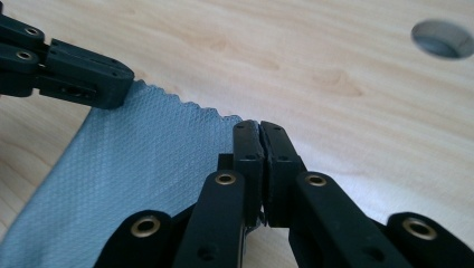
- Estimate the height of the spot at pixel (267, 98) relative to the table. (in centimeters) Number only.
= 0.0
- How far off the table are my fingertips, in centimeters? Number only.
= 5.0
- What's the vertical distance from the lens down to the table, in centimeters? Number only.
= 15.3
